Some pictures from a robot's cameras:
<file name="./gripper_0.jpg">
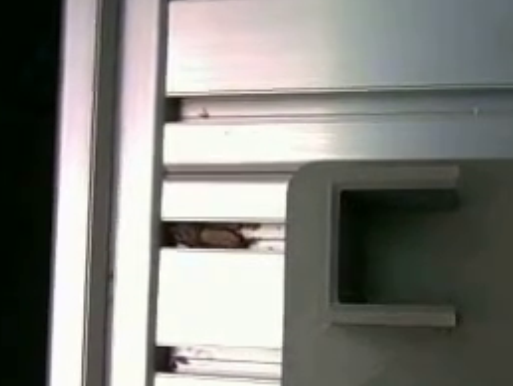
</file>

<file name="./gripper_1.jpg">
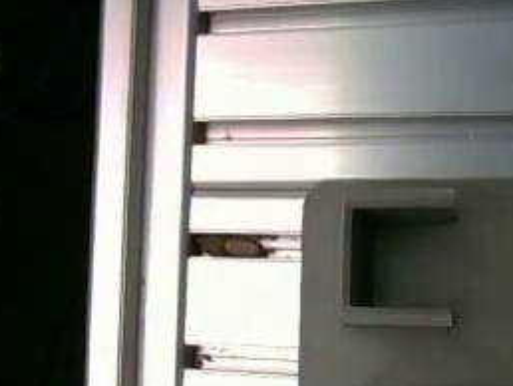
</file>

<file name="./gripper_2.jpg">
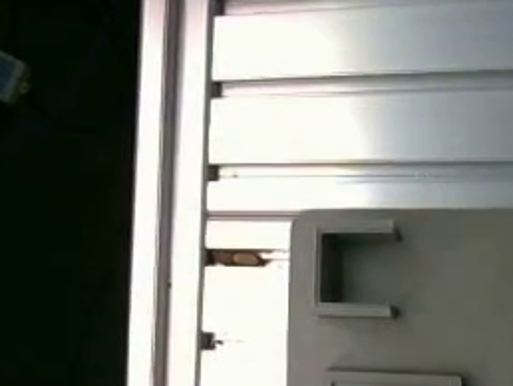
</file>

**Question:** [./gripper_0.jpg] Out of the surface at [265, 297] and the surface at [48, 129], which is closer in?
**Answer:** The surface at [265, 297]

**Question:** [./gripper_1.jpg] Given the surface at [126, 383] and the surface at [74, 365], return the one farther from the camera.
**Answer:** The surface at [74, 365]

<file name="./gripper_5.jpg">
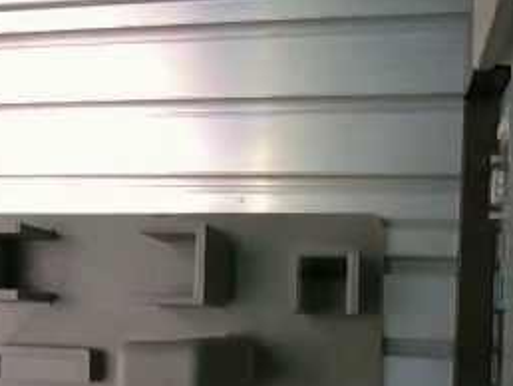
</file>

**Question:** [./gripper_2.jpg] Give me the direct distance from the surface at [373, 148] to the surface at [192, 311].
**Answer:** 4.3in

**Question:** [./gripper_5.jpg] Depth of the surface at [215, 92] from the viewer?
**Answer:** 16.2in

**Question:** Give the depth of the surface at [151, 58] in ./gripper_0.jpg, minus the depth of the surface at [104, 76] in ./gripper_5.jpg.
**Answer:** -6.7in

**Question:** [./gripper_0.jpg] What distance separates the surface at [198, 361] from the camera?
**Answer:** 9.5in

